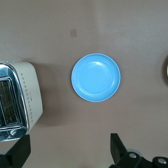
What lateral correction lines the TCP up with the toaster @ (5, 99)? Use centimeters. 22.2 centimeters left
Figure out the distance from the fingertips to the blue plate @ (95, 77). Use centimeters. Around 42.1 centimeters
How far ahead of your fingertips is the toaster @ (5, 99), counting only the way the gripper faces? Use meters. Around 0.255 meters
